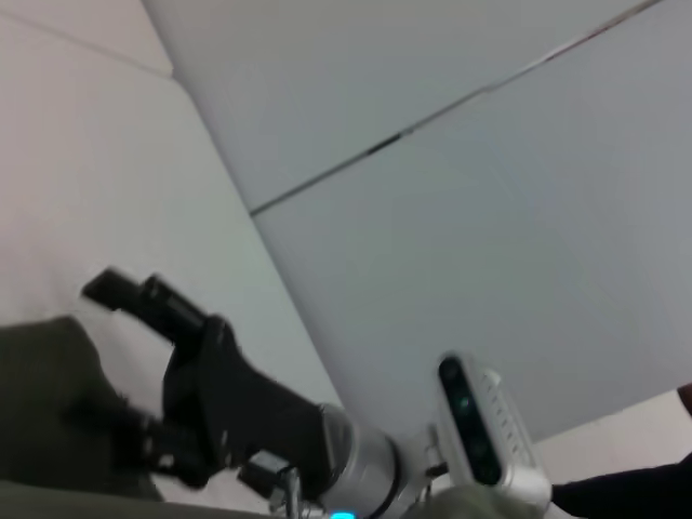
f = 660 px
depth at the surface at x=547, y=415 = 74 centimetres
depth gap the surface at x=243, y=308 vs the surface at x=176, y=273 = 9 centimetres
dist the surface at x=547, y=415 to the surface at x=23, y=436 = 57 centimetres
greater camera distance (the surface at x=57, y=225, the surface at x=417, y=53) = the surface at x=417, y=53
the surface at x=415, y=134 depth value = 74 centimetres
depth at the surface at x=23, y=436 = 33 centimetres
